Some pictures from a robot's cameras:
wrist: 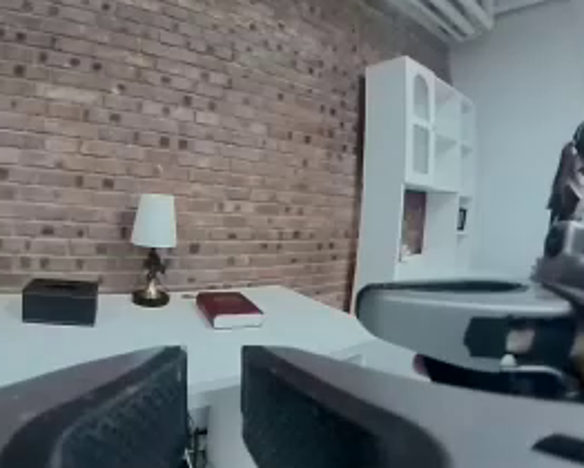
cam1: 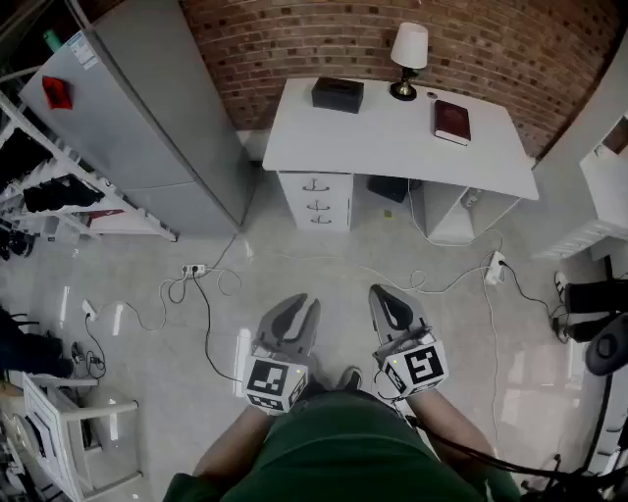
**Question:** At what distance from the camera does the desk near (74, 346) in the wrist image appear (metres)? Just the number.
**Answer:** 0.70

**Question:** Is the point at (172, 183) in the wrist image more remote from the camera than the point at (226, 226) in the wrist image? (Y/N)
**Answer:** N

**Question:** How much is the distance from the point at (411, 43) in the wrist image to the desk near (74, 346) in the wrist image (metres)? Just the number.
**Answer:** 2.67

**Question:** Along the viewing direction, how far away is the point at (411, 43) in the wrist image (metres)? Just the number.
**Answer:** 2.24

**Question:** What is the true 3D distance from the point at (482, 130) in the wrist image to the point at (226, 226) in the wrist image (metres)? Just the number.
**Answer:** 2.25

